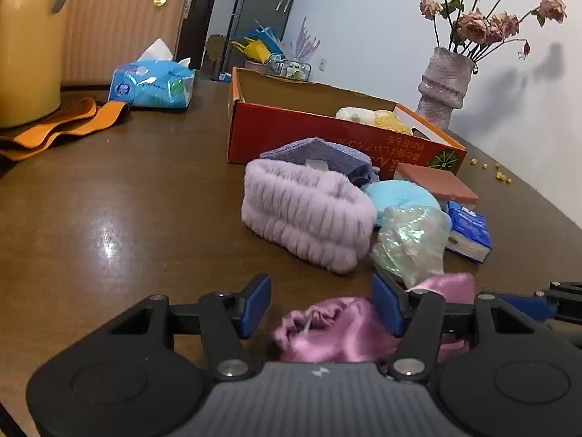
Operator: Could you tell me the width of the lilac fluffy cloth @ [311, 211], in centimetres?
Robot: approximately 6.4cm
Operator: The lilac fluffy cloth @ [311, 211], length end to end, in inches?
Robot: approximately 3.8in
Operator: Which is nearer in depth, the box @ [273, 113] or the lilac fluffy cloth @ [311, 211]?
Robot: the lilac fluffy cloth
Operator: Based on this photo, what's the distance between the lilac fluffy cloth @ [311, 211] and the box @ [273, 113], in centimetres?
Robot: approximately 14.4cm
